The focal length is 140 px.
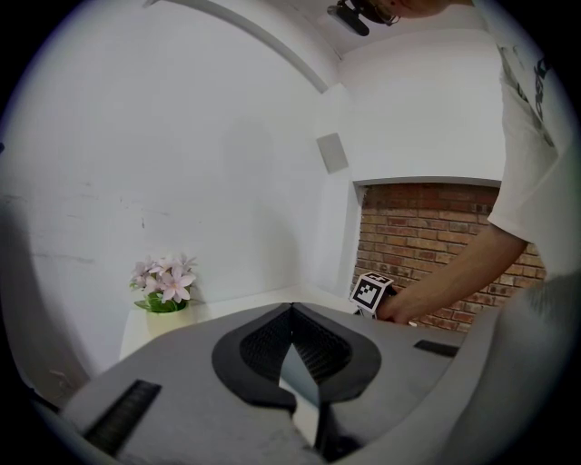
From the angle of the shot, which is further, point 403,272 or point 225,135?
point 403,272

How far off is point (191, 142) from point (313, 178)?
2.090 ft

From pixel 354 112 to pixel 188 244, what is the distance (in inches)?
52.20

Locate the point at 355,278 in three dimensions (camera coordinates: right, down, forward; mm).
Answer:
(452, 323, 888)

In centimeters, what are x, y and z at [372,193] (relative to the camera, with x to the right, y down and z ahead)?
(57.0, -27.4, 85.8)

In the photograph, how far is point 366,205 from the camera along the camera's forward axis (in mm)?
888

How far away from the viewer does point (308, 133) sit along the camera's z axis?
2.353ft

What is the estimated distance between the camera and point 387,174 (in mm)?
664

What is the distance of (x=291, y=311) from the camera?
9.9cm

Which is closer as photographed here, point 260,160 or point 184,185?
point 184,185

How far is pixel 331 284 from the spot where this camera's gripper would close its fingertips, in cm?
76.3

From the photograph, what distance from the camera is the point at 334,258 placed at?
0.797m

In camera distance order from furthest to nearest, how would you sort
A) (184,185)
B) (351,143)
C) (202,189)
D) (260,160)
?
(351,143), (260,160), (202,189), (184,185)

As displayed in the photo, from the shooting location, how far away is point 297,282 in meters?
0.747

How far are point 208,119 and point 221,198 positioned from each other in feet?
0.978

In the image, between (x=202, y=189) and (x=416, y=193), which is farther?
(x=416, y=193)

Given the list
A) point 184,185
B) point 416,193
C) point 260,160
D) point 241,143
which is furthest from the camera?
point 416,193

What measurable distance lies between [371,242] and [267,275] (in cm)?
70.4

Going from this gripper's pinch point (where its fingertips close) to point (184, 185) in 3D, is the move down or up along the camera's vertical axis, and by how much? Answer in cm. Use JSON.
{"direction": "up", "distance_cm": 19.9}

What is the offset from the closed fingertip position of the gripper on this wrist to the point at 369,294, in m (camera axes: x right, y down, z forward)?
(0.157, 0.078, 0.143)

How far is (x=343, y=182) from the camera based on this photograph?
0.802 metres

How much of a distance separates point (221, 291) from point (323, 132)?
39.40 inches

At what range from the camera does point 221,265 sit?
0.455m

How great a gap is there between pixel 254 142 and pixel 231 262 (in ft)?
1.609

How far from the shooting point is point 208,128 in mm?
364

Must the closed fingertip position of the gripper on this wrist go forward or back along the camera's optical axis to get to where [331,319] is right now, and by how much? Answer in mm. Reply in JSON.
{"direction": "back", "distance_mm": 35}

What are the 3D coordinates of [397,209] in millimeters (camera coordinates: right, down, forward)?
(674, -150, 739)
